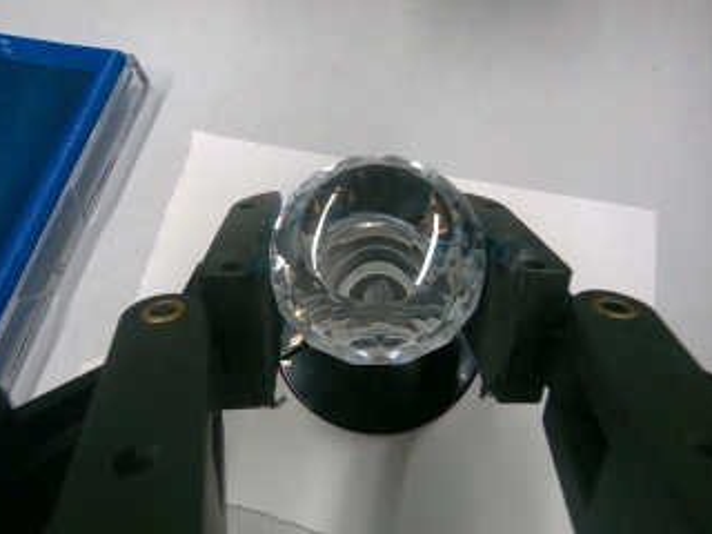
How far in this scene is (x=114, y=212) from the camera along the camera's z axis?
151 mm

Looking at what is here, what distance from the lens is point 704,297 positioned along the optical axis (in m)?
0.13

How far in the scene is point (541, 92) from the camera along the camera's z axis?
160mm

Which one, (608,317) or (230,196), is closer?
(608,317)

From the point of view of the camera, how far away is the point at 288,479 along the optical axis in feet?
0.40

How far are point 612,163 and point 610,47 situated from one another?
0.150ft

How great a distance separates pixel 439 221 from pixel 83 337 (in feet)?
0.35

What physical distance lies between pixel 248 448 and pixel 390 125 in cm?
10.6

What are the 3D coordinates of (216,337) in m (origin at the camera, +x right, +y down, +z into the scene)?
(-0.024, 0.012, 0.082)

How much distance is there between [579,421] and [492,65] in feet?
0.42

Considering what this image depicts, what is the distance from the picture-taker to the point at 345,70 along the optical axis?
16.6cm

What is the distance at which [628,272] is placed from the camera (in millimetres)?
137

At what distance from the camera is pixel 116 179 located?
155mm

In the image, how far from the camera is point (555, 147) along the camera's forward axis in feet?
0.50

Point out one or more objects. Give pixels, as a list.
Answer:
- small white paper sheet (579, 256)

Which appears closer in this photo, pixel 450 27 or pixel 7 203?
pixel 7 203

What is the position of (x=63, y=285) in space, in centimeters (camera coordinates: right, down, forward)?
(-8.8, 0.6, 14.2)

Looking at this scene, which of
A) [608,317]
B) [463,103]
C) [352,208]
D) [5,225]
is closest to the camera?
[608,317]
